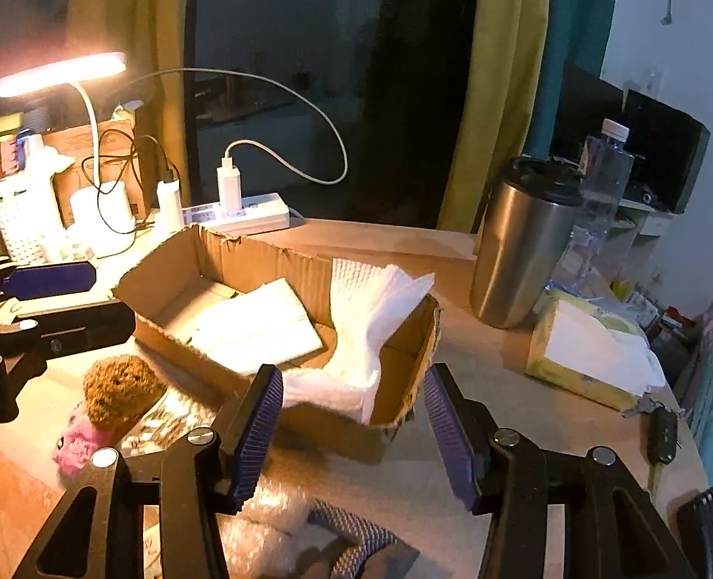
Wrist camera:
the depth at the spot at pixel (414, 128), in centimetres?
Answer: 85.4 cm.
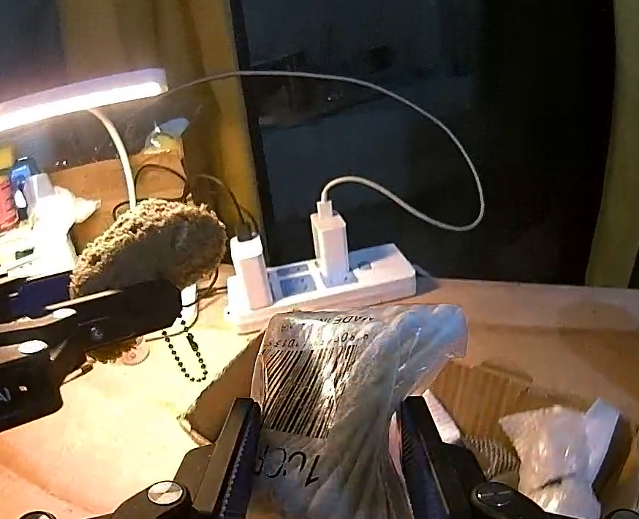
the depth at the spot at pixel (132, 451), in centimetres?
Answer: 31.4 cm.
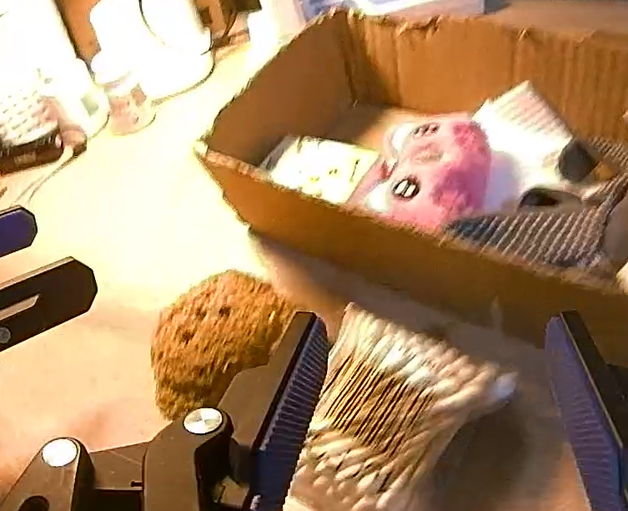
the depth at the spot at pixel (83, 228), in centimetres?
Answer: 31.7 cm.
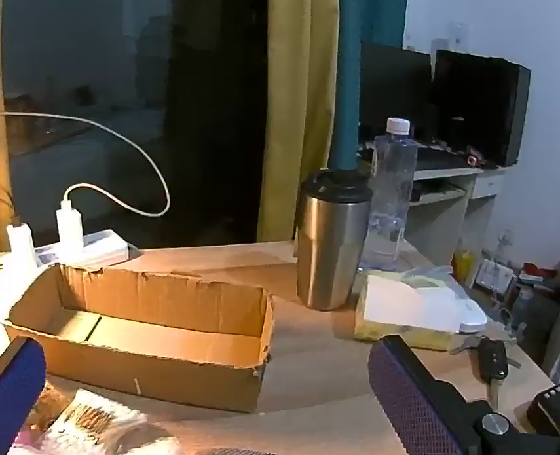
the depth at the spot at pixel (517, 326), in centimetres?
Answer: 171.9 cm.
